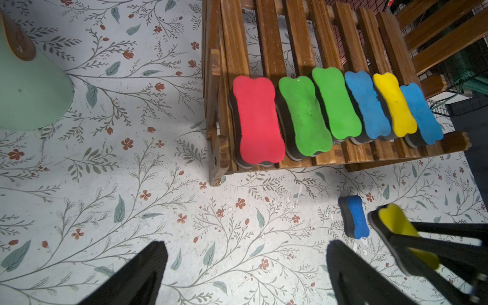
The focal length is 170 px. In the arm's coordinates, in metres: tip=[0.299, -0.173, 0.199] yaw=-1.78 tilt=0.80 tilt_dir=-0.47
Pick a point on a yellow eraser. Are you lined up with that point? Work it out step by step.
Yellow eraser: at (399, 221)
Going straight down, the gripper lands at: (213, 223)
Gap right in the image: about 0.193 m
Gap up in the image: about 0.006 m
Image right, in the arm's axes = (cos(yaw), sin(yaw)) = (cos(-1.78), sin(-1.78)) = (-0.208, -0.978)
Image up, in the arm's axes = (-sin(yaw), cos(yaw)) = (0.978, -0.208)
Move = gap right * image right + gap up * image up = 0.193 * (-0.208, -0.978) + 0.006 * (0.978, -0.208) = (-0.034, -0.190) m
Target = tip + move = (0.299, -0.173) + (-0.034, -0.190) = (0.265, -0.363) m
Length of the move = sqrt((-0.034)^2 + (-0.190)^2) = 0.193 m
Lined up (within 0.02 m)? 0.193 >= 0.02, so no
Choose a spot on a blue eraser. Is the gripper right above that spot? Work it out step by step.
Blue eraser: at (355, 216)
Going straight down, the gripper lands at: (213, 223)
Gap right in the image: about 0.251 m
Gap up in the image: about 0.006 m
Image right, in the arm's axes = (cos(yaw), sin(yaw)) = (cos(-1.78), sin(-1.78)) = (-0.208, -0.978)
Image up, in the arm's axes = (-sin(yaw), cos(yaw)) = (0.978, -0.208)
Move = gap right * image right + gap up * image up = 0.251 * (-0.208, -0.978) + 0.006 * (0.978, -0.208) = (-0.046, -0.247) m
Target = tip + move = (0.299, -0.173) + (-0.046, -0.247) = (0.253, -0.420) m
Length of the move = sqrt((-0.046)^2 + (-0.247)^2) = 0.251 m
Lined up (within 0.02 m)? 0.251 >= 0.02, so no
